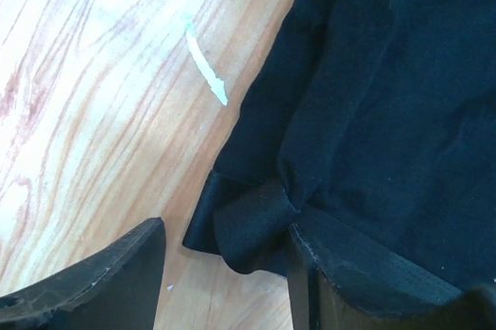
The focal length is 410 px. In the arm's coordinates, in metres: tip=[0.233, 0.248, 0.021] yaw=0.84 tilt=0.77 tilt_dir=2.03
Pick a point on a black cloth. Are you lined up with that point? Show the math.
Black cloth: at (431, 137)
Going straight down, the gripper lands at: (223, 231)
Gap right in the image ≈ 0.092 m
Gap up in the image ≈ 0.033 m
Image right, in the arm's axes = (cos(yaw), sin(yaw)) = (cos(0.84), sin(0.84)) = (0.667, 0.745)
Image up, in the arm's axes = (-sin(yaw), cos(yaw)) = (-0.745, 0.667)
Move = gap right * image right + gap up * image up = 0.092 * (0.667, 0.745) + 0.033 * (-0.745, 0.667) = (0.037, 0.091) m
Target = tip + move = (0.233, 0.248) + (0.037, 0.091) = (0.270, 0.339) m
Length of the move = sqrt(0.037^2 + 0.091^2) = 0.098 m
Lined up (within 0.02 m)? 0.098 >= 0.02, so no
